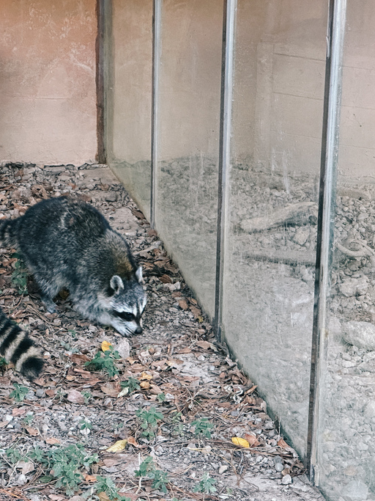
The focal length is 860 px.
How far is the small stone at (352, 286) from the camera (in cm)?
306.1
